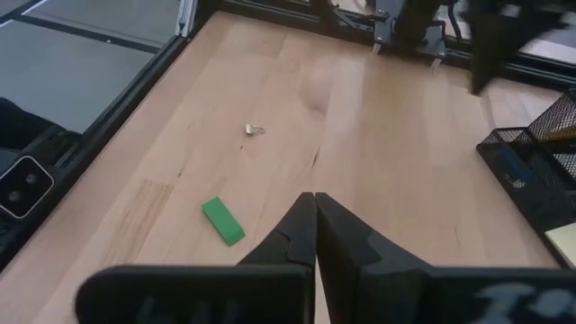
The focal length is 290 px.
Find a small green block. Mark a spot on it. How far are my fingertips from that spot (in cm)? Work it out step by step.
Where the fingertips would meet: at (315, 209), depth ≈ 10.9 cm
Small green block: at (221, 220), depth ≈ 28.1 cm
Ahead = object depth - fingertip depth = 28.1 - 10.9 = 17.2 cm
Right of the fingertips ≈ -7.3 cm
Down from the fingertips ≈ 4.1 cm
Total distance = sqrt(ahead^2 + right^2 + down^2) = sqrt(17.2^2 + (-7.3)^2 + 4.1^2) = 19.1 cm
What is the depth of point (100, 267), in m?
0.247
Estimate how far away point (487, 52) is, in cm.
26.1
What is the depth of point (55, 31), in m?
1.704
